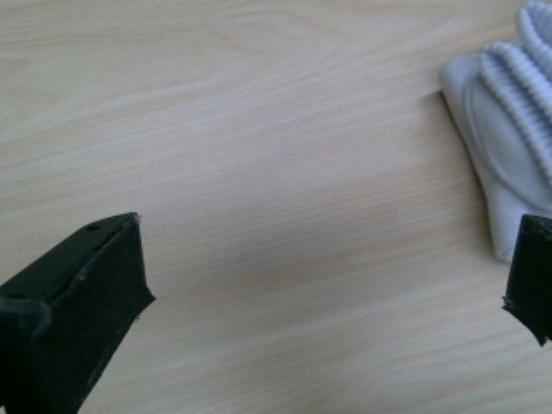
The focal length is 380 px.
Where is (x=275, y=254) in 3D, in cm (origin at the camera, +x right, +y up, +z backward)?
(0.0, -2.1, -16.2)

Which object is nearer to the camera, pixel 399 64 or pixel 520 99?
pixel 520 99

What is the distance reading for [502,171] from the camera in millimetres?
144

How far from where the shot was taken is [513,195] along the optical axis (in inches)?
5.70

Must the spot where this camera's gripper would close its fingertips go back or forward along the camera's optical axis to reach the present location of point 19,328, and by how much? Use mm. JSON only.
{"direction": "back", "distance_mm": 56}

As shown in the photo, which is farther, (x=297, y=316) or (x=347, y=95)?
(x=347, y=95)

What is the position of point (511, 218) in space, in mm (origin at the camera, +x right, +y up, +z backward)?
(95, -5, -146)

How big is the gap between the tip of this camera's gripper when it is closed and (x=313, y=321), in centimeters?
5.9

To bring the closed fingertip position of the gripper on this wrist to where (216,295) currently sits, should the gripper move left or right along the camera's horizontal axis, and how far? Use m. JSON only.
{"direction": "left", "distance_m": 0.039}

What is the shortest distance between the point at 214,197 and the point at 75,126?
7.3cm

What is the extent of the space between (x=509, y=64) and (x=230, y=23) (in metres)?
0.127

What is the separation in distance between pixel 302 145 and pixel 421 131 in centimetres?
5.7

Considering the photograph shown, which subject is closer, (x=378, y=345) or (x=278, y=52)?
(x=378, y=345)

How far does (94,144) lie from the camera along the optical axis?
0.173 m

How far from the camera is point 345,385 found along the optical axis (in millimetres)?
151

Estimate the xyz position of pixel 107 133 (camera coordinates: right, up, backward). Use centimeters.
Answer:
(-7.7, 3.4, -17.4)

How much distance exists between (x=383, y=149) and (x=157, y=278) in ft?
0.380

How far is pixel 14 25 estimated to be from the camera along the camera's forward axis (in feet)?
0.610

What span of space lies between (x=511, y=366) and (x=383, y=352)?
2.14 inches

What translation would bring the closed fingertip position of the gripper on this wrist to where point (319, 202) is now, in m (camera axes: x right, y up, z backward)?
(0.005, 0.009, -0.054)

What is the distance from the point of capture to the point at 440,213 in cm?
16.6

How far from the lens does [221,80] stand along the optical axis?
0.180m

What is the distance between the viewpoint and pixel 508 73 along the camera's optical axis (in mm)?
139

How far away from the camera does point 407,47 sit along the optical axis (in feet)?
0.600

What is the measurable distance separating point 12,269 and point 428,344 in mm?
178
